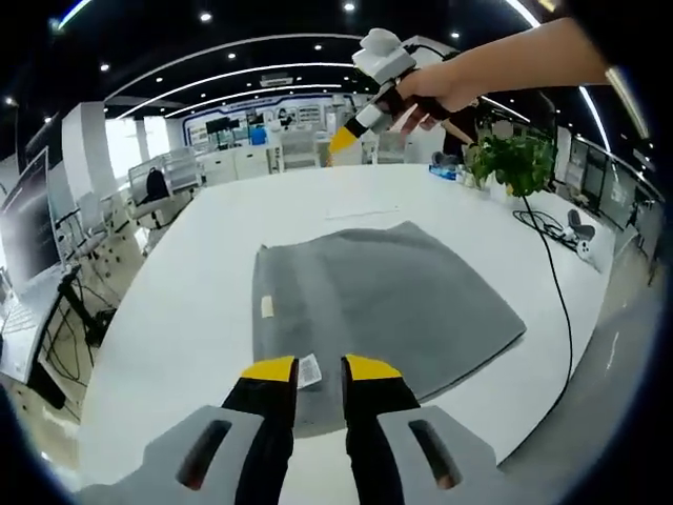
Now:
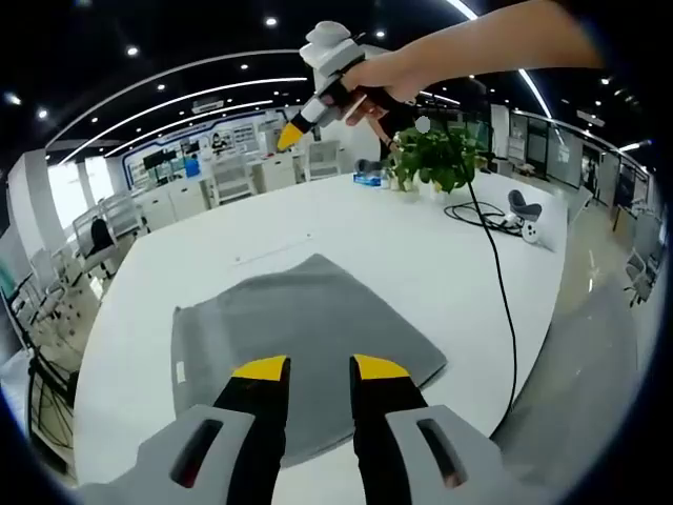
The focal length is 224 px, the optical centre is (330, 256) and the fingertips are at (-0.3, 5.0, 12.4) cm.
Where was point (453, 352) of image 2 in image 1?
[529, 322]
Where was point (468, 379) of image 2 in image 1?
[539, 350]
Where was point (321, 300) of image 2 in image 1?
[417, 260]
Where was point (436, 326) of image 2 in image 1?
[516, 300]
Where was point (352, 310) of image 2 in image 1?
[447, 273]
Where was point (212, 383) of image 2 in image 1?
[305, 321]
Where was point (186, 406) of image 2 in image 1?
[269, 343]
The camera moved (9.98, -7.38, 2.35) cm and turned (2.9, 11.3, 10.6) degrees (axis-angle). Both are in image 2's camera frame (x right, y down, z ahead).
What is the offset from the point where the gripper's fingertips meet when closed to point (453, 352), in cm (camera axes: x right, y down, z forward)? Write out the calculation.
Match in image 1: (529, 322)
Lens distortion: too large to triangulate
Depth ≈ 26.6 cm
Right of the camera ≈ 17.8 cm
Down from the camera ≈ 13.8 cm
From the fingertips = (right, down, depth) − fingertips = (17.8, 13.8, 26.6) − (-0.3, 5.0, 12.4) = (18.1, 8.8, 14.2) cm
Between the fingers? no
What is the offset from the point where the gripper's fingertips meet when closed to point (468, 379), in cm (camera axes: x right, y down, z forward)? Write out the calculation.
Match in image 1: (539, 350)
Lens distortion: too large to triangulate
Depth ≈ 22.3 cm
Right of the camera ≈ 18.6 cm
Down from the camera ≈ 16.4 cm
From the fingertips = (right, down, depth) − fingertips = (18.6, 16.4, 22.3) − (-0.3, 5.0, 12.4) = (18.9, 11.4, 9.9) cm
Between the fingers? no
